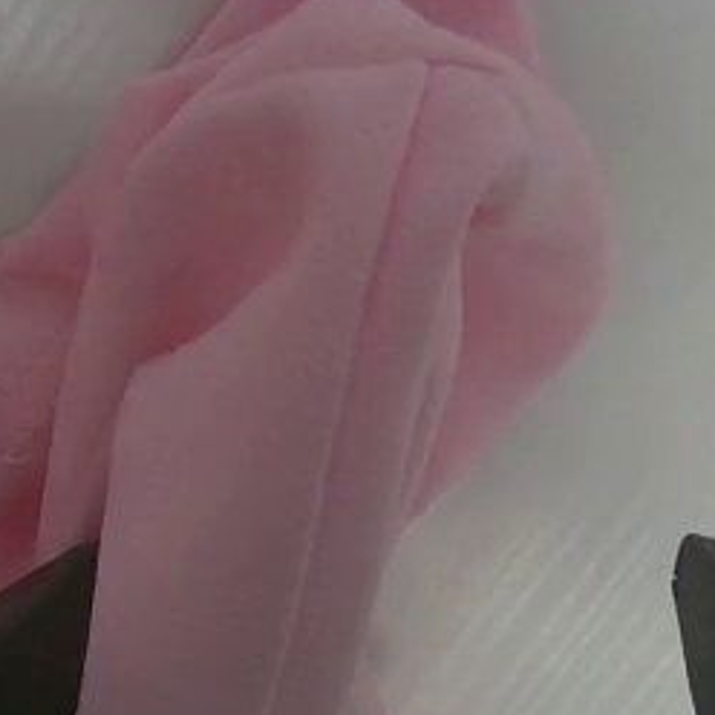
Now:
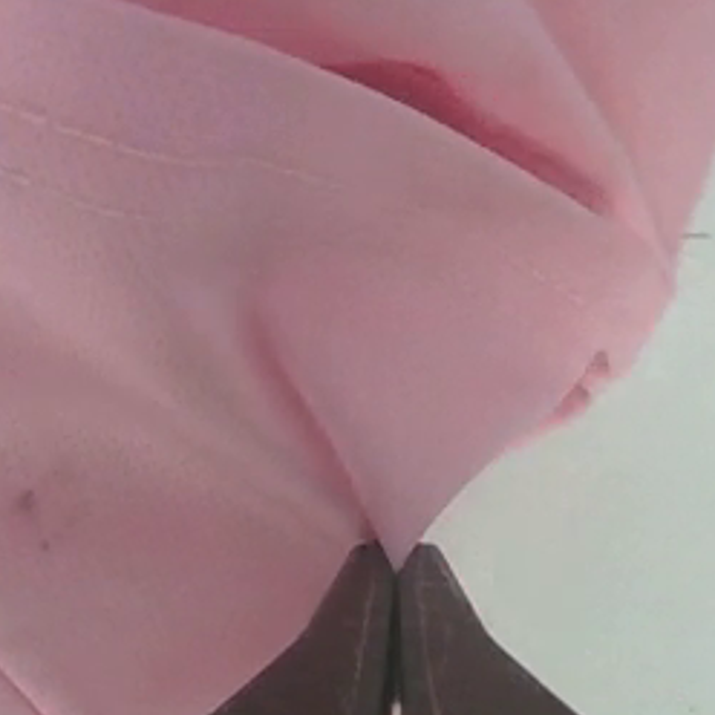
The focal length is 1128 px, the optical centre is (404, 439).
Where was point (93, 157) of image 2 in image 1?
out of view
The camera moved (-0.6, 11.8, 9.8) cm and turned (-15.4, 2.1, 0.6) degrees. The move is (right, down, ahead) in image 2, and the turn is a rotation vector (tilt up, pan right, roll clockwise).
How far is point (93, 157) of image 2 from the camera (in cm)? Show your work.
Match in image 1: out of view, so can't triangulate
Estimated depth ≈ 14.3 cm
